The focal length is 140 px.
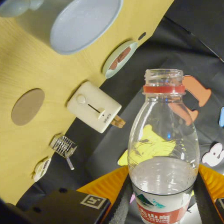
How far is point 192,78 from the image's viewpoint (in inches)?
31.68

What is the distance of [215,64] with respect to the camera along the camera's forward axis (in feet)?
2.572

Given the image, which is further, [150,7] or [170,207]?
[150,7]

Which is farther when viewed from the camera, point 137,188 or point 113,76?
point 113,76

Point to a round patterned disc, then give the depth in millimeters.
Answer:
[119,59], 567 millimeters

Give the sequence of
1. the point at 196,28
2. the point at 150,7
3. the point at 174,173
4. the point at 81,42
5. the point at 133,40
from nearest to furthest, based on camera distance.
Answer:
the point at 174,173, the point at 81,42, the point at 150,7, the point at 133,40, the point at 196,28

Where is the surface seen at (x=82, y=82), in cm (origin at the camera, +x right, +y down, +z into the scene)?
(-10.4, -11.1, 46.8)

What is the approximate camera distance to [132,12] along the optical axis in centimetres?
29.1

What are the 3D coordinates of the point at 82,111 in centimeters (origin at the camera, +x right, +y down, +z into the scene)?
(-9.2, 0.0, 43.0)

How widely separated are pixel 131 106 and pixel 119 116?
0.090 meters

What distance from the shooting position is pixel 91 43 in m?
0.134

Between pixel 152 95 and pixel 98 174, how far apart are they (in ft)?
2.914

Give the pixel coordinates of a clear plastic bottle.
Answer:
(163, 147)

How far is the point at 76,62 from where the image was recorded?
1.056 feet

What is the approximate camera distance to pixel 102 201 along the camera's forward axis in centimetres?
7.3

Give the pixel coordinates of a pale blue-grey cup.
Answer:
(74, 13)

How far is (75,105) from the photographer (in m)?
0.428

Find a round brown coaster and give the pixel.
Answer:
(28,106)

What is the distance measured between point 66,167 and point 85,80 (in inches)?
26.25

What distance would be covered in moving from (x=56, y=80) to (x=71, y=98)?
161 mm

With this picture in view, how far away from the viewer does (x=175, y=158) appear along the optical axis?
0.281 feet
